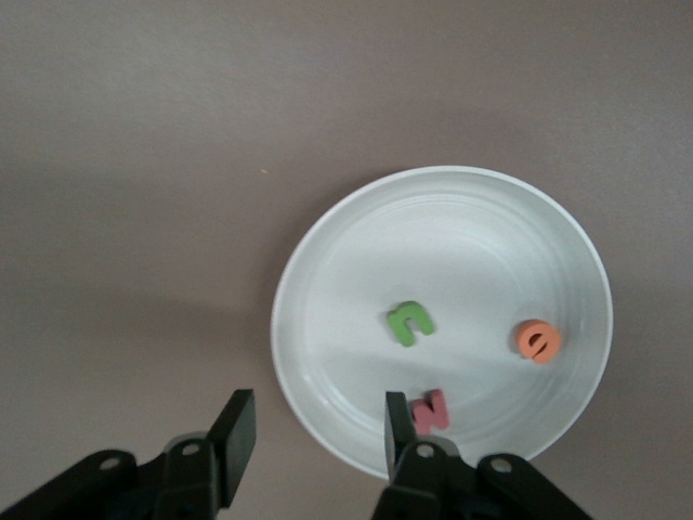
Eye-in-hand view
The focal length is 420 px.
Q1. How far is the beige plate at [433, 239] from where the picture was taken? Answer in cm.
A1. 25.2cm

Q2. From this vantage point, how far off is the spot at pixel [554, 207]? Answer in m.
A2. 0.226m

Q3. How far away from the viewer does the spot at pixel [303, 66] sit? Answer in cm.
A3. 24.0cm

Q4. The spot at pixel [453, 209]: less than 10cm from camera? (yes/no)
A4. no

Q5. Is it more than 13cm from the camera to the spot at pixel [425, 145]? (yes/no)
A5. yes

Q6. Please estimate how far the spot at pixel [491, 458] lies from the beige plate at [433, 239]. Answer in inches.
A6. 6.2in

